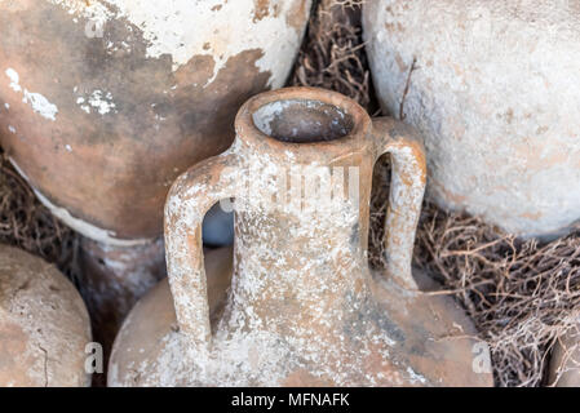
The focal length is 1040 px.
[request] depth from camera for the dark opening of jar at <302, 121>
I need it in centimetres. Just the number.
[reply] 88.2
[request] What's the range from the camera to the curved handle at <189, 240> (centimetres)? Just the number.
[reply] 85.0
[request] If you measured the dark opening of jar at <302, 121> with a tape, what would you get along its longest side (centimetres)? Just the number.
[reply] 8.6
